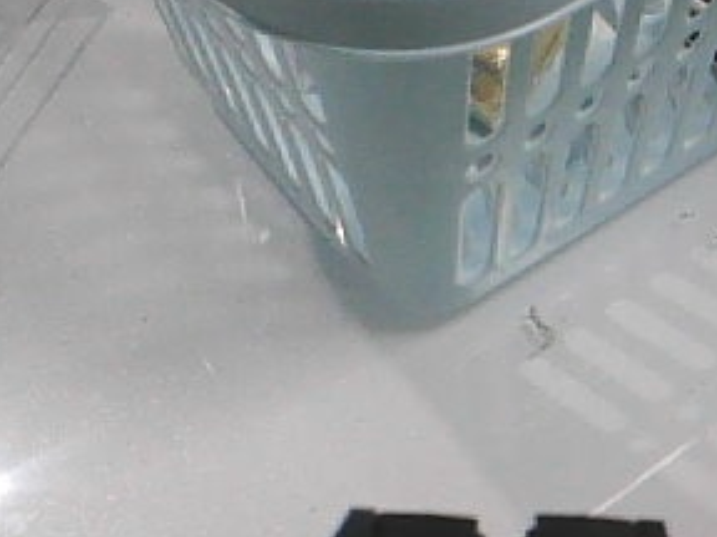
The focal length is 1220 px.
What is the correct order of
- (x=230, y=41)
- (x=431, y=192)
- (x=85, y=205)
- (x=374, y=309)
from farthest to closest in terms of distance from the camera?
(x=85, y=205)
(x=374, y=309)
(x=230, y=41)
(x=431, y=192)

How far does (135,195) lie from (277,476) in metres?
0.127

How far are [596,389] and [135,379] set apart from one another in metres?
0.152

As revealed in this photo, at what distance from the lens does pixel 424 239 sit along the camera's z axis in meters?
0.362

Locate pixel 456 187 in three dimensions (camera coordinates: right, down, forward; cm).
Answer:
(2.7, -2.3, 34.2)

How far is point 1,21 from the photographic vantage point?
51.5 centimetres

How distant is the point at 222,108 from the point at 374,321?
10.0cm

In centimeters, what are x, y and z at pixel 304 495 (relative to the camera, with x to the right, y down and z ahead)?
(-1.7, 7.2, 38.5)

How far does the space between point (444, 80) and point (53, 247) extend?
20.3 centimetres

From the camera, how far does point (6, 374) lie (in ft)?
1.383

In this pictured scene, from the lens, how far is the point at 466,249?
38.0 centimetres

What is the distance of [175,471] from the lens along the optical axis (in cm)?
39.5

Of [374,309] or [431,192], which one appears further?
[374,309]

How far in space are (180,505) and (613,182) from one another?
177 millimetres

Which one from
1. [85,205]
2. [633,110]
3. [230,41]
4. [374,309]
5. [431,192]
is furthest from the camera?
[85,205]

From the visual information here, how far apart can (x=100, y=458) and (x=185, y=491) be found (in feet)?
0.099

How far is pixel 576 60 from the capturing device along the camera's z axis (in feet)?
1.056

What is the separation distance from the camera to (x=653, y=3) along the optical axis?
0.343 meters

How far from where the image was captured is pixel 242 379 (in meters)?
0.411

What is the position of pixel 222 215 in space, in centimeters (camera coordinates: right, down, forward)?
(-4.8, -1.9, 45.0)

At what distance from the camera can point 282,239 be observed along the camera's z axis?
442 millimetres

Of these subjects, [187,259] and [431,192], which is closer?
[431,192]
